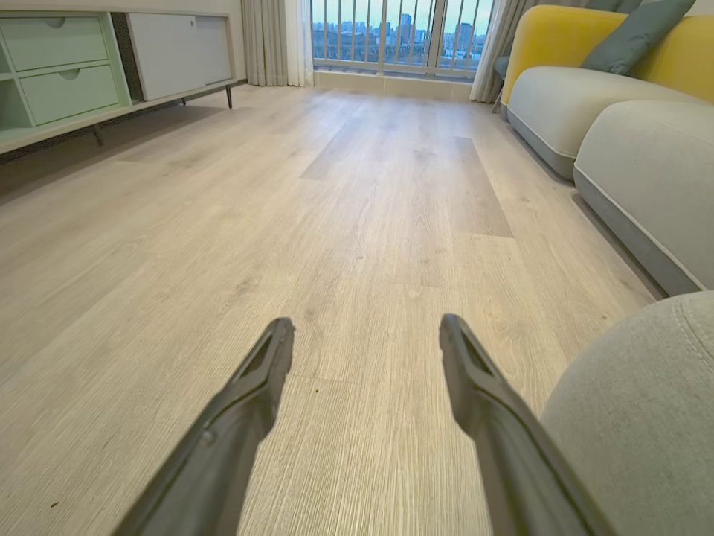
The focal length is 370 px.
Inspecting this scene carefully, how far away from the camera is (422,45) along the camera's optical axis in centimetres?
341.9

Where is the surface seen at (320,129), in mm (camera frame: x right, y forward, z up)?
(-206, 2101, 776)

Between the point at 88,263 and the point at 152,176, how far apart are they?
2.001ft

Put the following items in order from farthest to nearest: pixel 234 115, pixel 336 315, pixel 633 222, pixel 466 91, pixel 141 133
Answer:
1. pixel 466 91
2. pixel 234 115
3. pixel 141 133
4. pixel 633 222
5. pixel 336 315

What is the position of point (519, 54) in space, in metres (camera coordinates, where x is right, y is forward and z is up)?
(1.069, 2.404, 1.399)

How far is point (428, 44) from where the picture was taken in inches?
134.45

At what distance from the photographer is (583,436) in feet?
0.92

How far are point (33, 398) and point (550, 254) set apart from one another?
1147 mm

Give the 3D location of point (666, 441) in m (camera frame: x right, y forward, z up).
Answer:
(0.182, 0.211, -0.102)

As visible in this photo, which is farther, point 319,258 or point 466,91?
point 466,91

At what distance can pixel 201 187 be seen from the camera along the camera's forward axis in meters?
1.31

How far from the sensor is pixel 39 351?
0.65m

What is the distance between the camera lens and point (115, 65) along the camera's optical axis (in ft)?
4.65

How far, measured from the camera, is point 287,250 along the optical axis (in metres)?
0.97

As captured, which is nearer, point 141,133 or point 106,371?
point 106,371

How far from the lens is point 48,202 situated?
3.791ft

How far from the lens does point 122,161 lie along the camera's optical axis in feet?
4.93

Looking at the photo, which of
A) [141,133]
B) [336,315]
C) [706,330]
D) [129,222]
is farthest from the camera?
[141,133]

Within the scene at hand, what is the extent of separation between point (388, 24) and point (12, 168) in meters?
3.13

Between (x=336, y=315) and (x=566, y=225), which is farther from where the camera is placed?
(x=566, y=225)

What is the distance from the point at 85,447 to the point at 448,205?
3.700ft

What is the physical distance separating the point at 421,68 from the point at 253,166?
2694 millimetres

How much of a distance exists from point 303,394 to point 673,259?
0.82m
